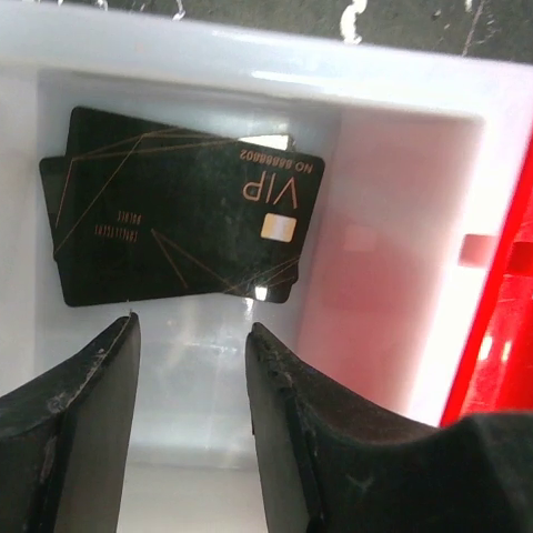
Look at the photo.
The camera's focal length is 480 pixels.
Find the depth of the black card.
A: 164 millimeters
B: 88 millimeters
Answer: A
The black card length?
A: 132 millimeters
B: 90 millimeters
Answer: B
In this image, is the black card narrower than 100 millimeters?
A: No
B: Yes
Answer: B
